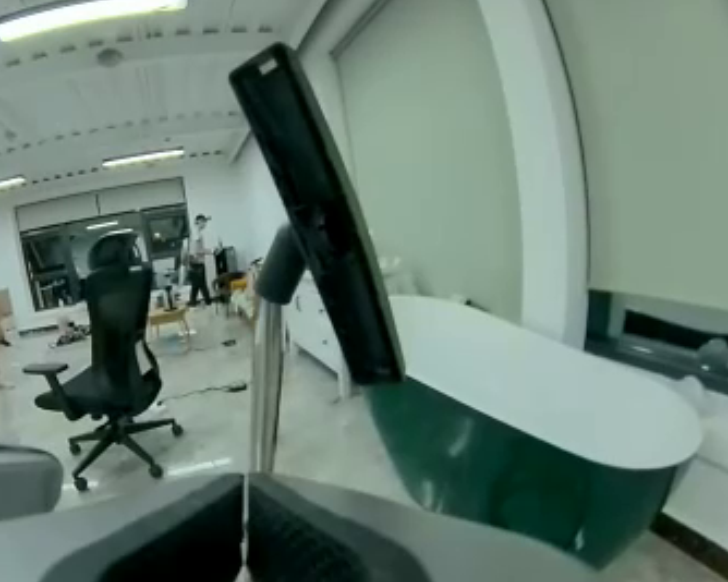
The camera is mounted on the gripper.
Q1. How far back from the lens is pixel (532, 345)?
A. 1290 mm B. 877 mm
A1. A.

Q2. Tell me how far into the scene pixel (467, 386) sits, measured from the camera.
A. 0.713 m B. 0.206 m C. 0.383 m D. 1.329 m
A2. D.

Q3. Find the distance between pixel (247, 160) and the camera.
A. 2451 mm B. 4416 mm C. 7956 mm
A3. B.

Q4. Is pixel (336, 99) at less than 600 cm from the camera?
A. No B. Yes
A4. B.

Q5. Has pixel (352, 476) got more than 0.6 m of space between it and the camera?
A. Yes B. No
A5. A.

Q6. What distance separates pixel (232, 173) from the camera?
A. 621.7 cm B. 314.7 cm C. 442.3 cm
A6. C.

